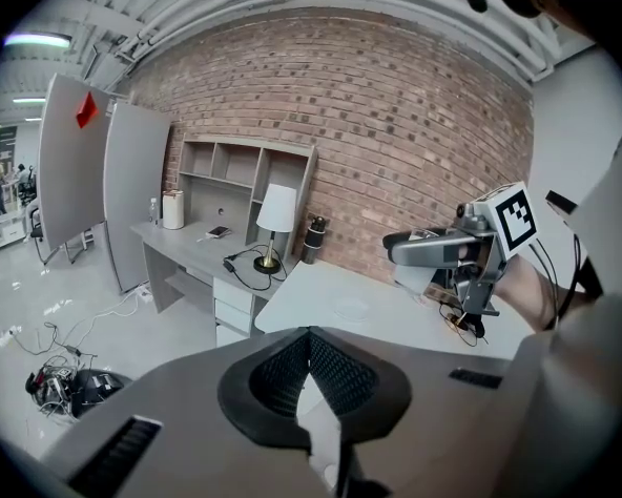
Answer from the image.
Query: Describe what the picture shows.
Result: A wide-angle view of a room with a brick wall, a desk with shelves and a lamp, a white table, grey partitions, tangled cables on the floor and robotic grippers in view.
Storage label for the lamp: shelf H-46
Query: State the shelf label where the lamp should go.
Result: Shelf H-46
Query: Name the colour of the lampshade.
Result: White
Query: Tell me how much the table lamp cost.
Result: The photo doesn't show what the lamp cost, so I can't tell.
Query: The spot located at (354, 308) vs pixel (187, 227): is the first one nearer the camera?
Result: Yes
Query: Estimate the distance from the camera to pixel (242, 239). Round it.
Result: 38in
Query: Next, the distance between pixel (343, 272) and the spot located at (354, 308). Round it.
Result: 12in
